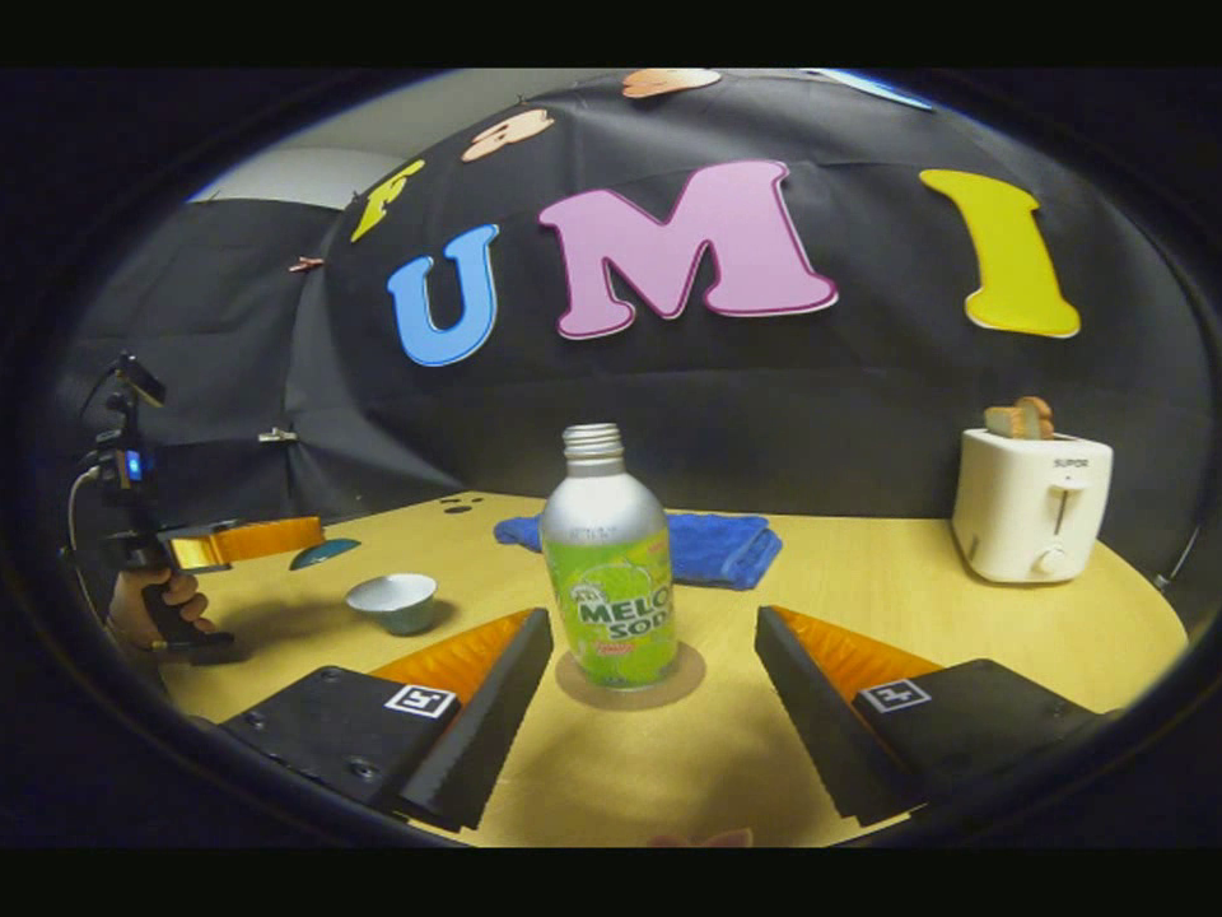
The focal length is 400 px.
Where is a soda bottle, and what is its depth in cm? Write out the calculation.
Location: (609, 561)
Opposite edges: (546, 562), (670, 550)
Size in pixels = √((670 − 546)² + (562 − 550)²) = 125 px
Physical size ≈ 6.1 cm
Depth = focal length × physical size ÷ size in pixels = 400 × 6.1 ÷ 125 = 19.5 cm
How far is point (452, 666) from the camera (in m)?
0.10
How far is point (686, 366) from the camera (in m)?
0.49
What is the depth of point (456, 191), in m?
0.51
